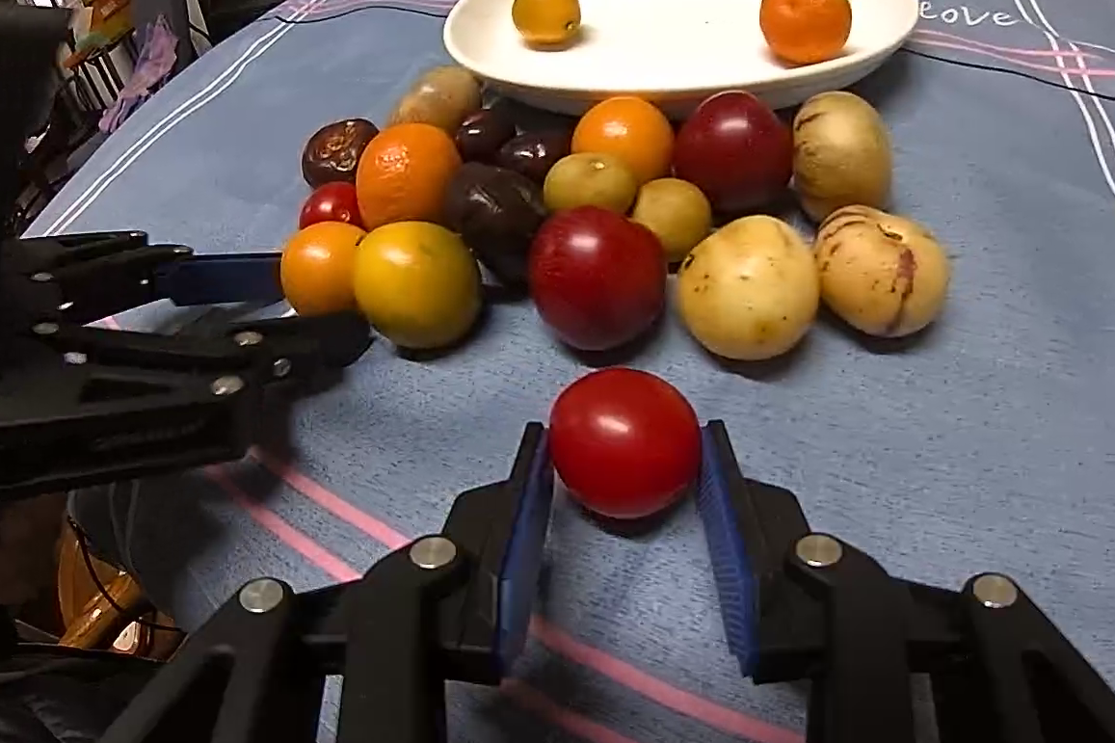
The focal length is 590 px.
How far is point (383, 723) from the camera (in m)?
0.044
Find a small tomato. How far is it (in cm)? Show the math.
Position in the image: (625, 441)
Edges: (612, 367), (641, 520)
Size in pixels = √((641 - 612)² + (520 - 367)²) = 156 px
Real size ≈ 3.1 cm
Depth = focal length · real size / size in pixels = 590 · 3.1 / 156 = 11.7 cm
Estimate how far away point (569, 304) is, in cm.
15.4
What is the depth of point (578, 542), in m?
0.126
